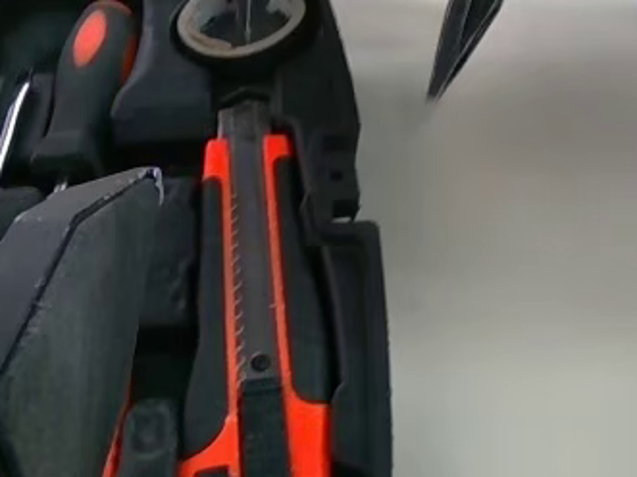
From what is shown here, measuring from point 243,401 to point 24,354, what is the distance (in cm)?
14.0

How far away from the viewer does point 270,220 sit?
0.770 ft

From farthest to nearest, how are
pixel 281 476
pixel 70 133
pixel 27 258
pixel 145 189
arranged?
pixel 70 133, pixel 281 476, pixel 145 189, pixel 27 258

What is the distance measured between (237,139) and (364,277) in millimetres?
72

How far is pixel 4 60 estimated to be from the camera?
287 millimetres

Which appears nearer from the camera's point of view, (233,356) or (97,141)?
(233,356)

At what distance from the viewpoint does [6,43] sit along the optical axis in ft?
0.955

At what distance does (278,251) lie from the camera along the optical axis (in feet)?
0.748

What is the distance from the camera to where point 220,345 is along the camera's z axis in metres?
0.213

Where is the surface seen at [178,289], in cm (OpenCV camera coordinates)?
(-4.0, 1.4, 22.2)

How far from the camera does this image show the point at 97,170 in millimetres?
250

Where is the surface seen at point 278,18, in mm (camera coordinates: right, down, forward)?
(-16, -85, 289)

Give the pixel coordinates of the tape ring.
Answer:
[243,20]

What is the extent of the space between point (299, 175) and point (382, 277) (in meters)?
0.051

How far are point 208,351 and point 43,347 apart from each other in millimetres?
145

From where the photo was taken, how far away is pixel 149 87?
26.9 centimetres

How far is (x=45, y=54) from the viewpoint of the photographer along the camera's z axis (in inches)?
11.41

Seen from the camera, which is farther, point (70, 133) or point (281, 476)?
point (70, 133)
